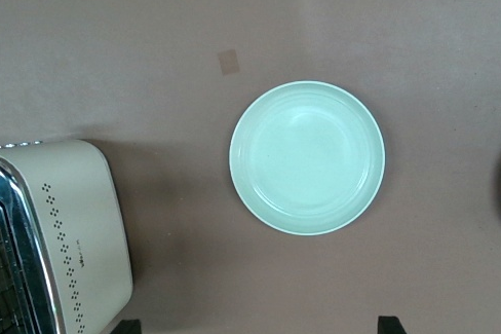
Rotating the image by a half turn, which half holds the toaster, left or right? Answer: right
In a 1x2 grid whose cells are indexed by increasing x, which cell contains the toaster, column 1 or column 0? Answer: column 0
